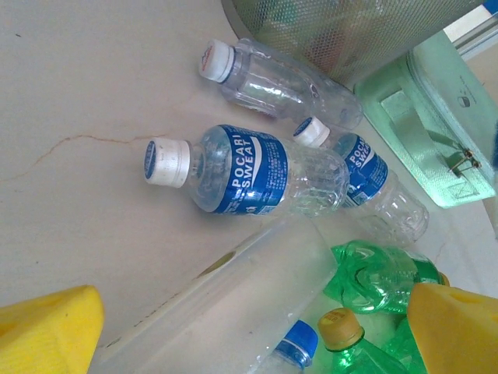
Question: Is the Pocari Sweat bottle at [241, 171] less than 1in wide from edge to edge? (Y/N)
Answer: N

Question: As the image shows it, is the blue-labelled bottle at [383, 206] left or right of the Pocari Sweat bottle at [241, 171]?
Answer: right

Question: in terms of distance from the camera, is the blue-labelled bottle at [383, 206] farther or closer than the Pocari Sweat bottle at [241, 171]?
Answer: farther

